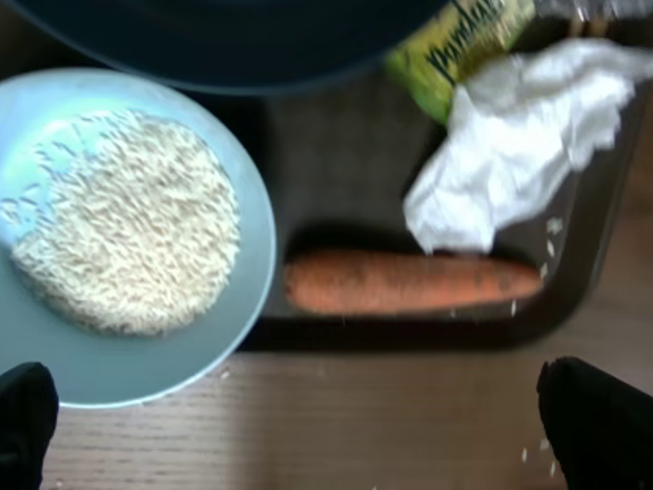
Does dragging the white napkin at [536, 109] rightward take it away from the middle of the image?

yes

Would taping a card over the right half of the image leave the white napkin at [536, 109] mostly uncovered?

no

